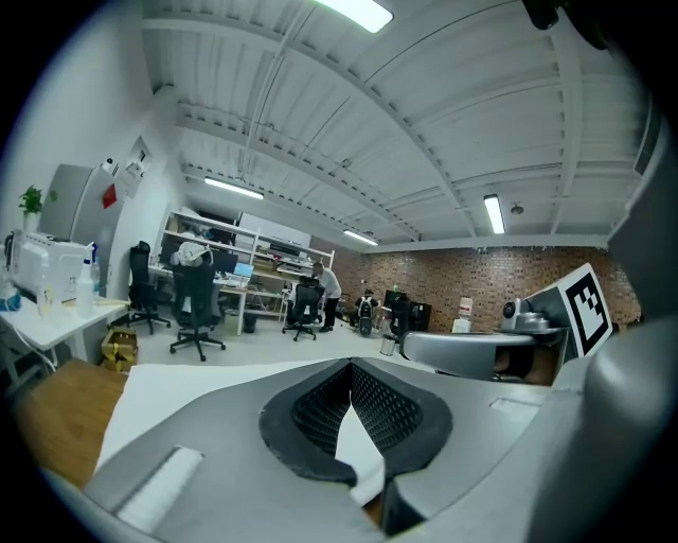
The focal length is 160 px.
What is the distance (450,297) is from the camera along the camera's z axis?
3.161 metres

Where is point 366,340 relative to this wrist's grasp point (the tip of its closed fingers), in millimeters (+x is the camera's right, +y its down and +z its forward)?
(499, 1399, 3202)

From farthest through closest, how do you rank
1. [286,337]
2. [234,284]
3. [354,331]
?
1. [354,331]
2. [286,337]
3. [234,284]

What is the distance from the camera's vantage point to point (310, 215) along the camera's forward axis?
12.897 feet

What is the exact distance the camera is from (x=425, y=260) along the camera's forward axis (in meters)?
3.848

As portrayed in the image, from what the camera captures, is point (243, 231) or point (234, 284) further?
point (243, 231)

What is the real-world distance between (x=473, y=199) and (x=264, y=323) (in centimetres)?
447.2

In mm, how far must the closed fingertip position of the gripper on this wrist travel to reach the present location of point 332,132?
2306

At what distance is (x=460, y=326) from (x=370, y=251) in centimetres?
358.3

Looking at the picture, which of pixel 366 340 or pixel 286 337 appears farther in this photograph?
pixel 366 340

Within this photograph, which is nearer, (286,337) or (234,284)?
(234,284)

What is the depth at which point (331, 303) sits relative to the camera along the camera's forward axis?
11.599ft

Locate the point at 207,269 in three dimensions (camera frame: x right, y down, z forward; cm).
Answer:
(-135.9, -4.6, 131.9)

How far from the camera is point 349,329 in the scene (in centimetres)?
403.2

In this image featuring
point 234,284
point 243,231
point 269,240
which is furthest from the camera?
point 269,240

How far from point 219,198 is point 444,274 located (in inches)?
219.42

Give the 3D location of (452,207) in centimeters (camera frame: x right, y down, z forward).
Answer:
(203.5, -124.3, 248.4)

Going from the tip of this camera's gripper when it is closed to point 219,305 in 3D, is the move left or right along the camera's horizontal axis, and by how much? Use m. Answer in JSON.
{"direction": "left", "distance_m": 1.459}

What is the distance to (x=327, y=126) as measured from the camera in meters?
1.488

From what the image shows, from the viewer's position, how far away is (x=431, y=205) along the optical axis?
8.618 ft

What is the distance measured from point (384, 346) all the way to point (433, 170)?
112.94 inches

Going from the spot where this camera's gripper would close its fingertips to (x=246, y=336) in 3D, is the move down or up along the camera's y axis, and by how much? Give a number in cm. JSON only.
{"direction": "down", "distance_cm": 93.0}

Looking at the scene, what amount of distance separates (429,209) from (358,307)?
2711mm

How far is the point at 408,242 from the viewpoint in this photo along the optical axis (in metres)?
4.304

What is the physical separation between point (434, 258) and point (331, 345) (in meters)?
3.156

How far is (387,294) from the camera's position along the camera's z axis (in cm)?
411.9

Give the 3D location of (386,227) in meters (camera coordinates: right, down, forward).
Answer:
(1.158, -1.255, 4.087)
